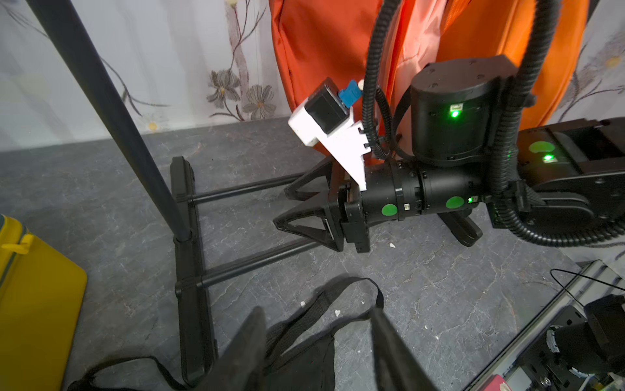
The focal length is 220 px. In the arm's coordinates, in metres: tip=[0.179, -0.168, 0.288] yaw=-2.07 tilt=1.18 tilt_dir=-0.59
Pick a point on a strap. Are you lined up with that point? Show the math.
Strap: pixel (283, 334)
Going straight down, the gripper lands at: (279, 368)
Offset right in the image ≈ 0.001 m
Offset up in the image ≈ 0.038 m
Image right, in the arm's axes = (cos(yaw), sin(yaw)) = (cos(-2.07), sin(-2.07)) = (-0.479, -0.878)
Image up, in the arm's axes = (-sin(yaw), cos(yaw)) = (0.878, -0.479)
Move = offset right × image right + offset up × image up = 0.001 × (-0.479, -0.878) + 0.038 × (0.878, -0.479) = (0.033, -0.019) m
Goal = tip + move = (0.179, -0.168) + (0.033, -0.019) = (0.212, -0.187) m
Length of the move = √(0.033² + (-0.019)²) = 0.038 m
Lined up (within 0.02 m)? 0.038 ≥ 0.02, so no
